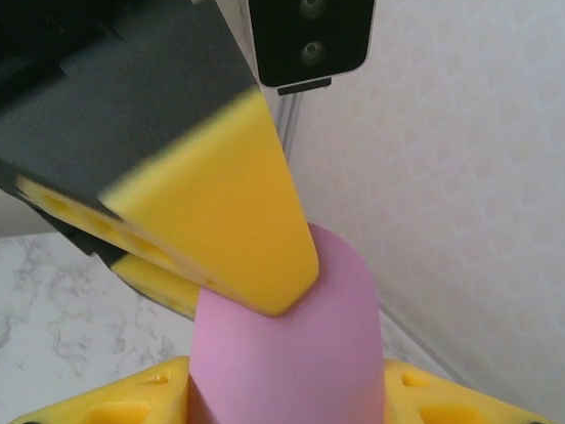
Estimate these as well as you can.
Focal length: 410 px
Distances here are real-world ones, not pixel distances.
The distance from point column 509, row 335 to point column 262, row 70 is 50.4 centimetres.
Point column 266, row 292 and point column 434, row 187 sit about 54.5 centimetres from each other.
Relative to the camera, point column 262, row 70 sits at a depth of 14.5 centimetres.
